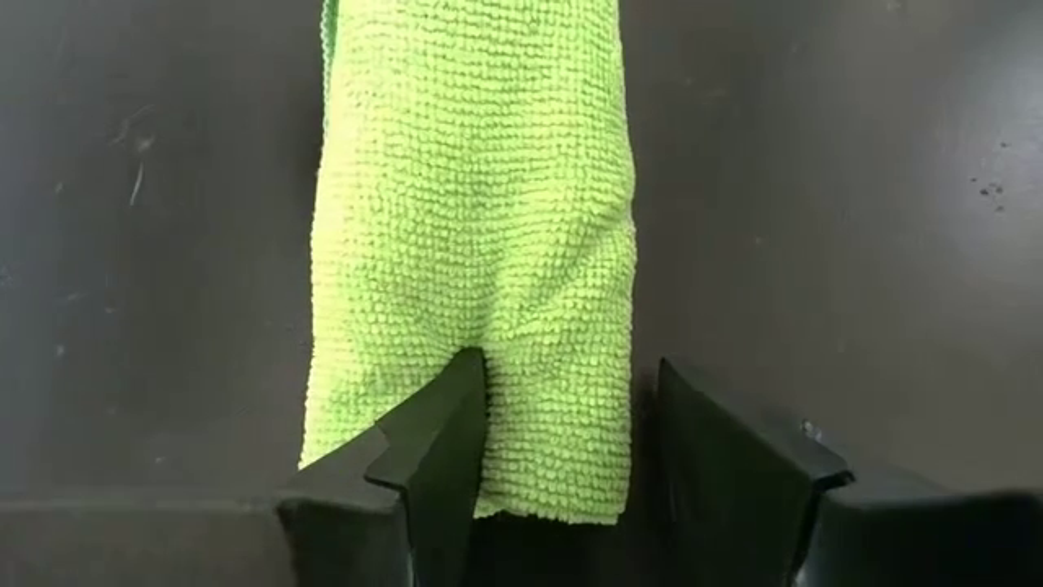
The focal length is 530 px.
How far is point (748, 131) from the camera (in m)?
0.129
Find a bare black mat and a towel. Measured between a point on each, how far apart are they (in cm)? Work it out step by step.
Bare black mat: pixel (848, 194), depth ≈ 12.5 cm
Towel: pixel (473, 245), depth ≈ 9.9 cm
Difference across the image ≈ 8.8 cm
Depth difference = 12.5 - 9.9 = 2.6 cm
Total distance = sqrt(difference across the image^2 + depth difference^2) = sqrt(8.8^2 + 2.6^2) = 9.2 cm
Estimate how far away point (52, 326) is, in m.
0.113
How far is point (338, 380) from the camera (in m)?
0.095
